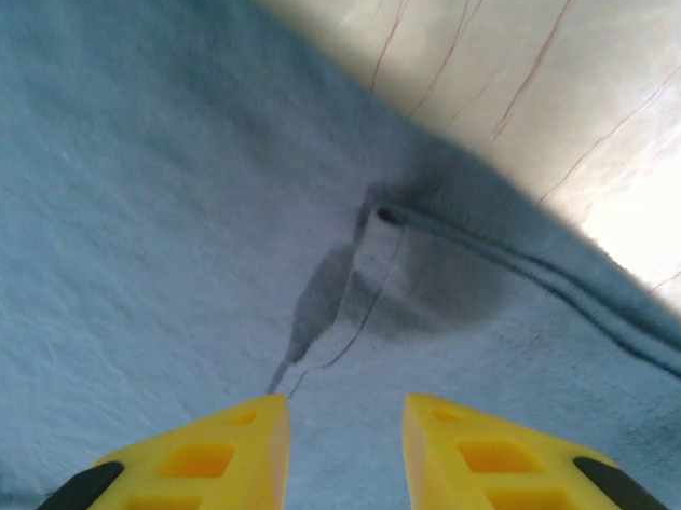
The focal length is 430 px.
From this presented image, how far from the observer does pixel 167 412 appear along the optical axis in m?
0.22

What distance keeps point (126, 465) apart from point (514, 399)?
105 mm

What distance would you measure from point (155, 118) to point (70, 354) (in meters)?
0.17

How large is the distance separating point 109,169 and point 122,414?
0.18m

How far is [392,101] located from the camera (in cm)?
8.8

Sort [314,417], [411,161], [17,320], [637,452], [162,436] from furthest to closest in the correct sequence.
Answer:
[17,320]
[314,417]
[637,452]
[411,161]
[162,436]

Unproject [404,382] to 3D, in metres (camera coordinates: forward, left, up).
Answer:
(0.139, -0.021, -0.042)

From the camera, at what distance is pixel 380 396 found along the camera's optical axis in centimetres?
14.8

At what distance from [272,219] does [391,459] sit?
0.11 metres

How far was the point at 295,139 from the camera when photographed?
100mm

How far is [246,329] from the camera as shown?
153 mm

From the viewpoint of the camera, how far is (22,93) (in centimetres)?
12.2

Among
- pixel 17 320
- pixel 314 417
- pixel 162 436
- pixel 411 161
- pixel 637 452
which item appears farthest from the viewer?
pixel 17 320

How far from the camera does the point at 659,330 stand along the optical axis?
0.312 ft

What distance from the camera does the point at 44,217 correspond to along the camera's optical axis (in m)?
0.16

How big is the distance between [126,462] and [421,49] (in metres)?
0.09

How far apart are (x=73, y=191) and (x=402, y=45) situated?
0.391ft

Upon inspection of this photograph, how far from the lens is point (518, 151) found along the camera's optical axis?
8.5 cm

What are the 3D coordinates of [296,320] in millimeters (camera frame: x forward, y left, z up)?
(140, 15, -22)

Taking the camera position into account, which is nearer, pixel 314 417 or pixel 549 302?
pixel 549 302

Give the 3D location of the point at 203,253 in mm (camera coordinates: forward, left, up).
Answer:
(136, 44, 0)

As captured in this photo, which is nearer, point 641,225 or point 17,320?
point 641,225
